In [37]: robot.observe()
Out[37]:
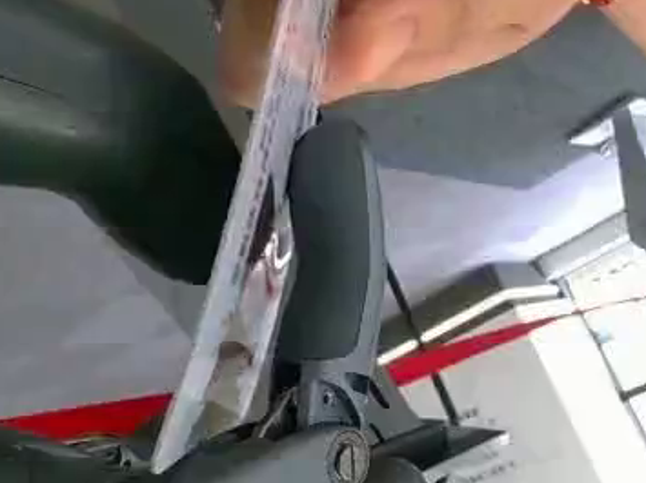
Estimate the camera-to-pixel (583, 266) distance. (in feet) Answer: Relative to the camera, pixel (583, 266) sits at a depth of 16.9 ft.
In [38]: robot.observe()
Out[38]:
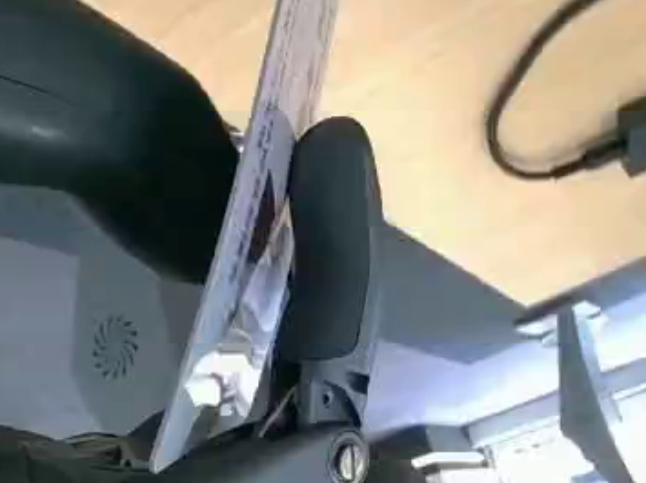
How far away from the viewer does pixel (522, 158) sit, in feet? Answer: Pixel (522, 158) sits 1.2 ft from the camera.
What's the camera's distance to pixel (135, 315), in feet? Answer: The camera sees pixel (135, 315) at a depth of 3.5 ft.
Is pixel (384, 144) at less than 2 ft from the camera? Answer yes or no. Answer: yes
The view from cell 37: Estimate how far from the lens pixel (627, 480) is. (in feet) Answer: Pixel (627, 480) sits 14.8 ft from the camera.
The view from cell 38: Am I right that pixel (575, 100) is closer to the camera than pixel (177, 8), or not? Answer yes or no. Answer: no
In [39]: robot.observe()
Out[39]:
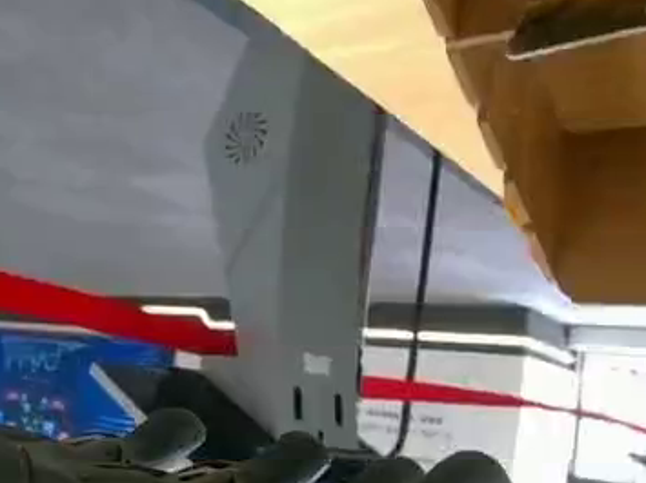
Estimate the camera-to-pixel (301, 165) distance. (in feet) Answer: From the lens, pixel (301, 165) is about 4.0 ft away.
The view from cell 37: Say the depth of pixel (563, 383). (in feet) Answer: Relative to the camera, pixel (563, 383) sits at a depth of 15.3 ft.
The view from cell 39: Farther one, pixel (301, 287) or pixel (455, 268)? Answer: As for pixel (301, 287) and pixel (455, 268), the farther away is pixel (455, 268).
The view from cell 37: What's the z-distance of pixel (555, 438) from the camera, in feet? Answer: Looking through the camera, pixel (555, 438) is about 14.9 ft away.
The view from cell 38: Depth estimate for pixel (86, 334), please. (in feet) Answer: The camera sees pixel (86, 334) at a depth of 3.7 ft.
